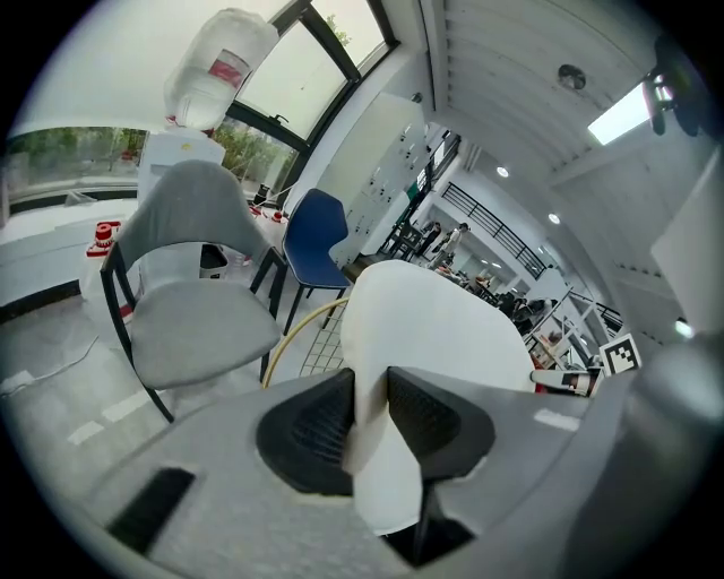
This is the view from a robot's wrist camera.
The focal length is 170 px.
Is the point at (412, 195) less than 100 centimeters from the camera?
no

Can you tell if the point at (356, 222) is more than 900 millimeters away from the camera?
yes

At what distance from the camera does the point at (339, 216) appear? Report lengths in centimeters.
115.1 centimeters

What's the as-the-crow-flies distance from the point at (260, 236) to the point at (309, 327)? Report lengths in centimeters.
79.9 centimeters

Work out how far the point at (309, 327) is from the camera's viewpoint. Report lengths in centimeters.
117.4 centimeters

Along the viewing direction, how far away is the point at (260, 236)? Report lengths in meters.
0.529 meters

